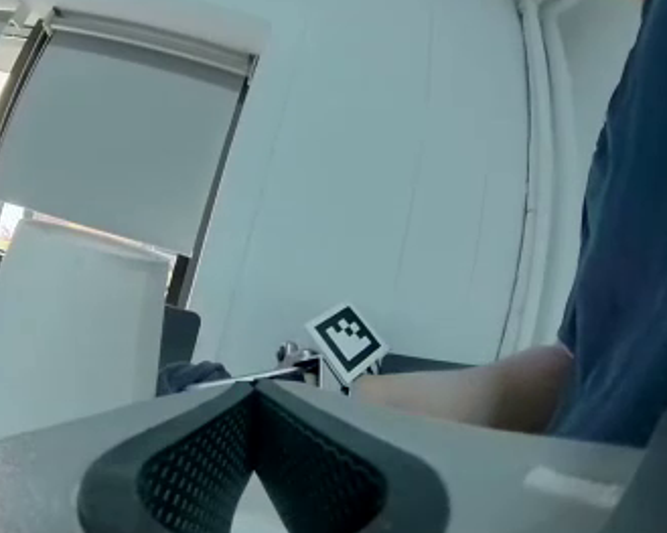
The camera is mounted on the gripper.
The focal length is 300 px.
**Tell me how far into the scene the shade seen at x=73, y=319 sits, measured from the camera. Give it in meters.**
0.140

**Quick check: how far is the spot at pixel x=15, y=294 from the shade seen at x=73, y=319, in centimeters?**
4.7

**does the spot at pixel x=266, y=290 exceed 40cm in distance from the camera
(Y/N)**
Y

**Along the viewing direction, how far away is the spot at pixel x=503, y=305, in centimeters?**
109.8

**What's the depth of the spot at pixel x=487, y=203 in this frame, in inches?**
41.0

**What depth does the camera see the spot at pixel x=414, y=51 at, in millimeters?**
898

